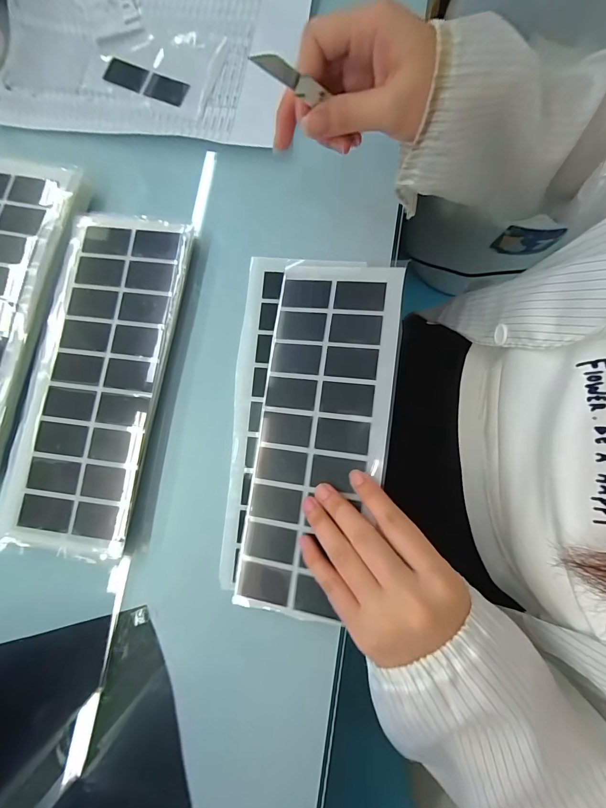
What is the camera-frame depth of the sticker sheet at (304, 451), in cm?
26.6
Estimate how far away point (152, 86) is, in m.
0.337
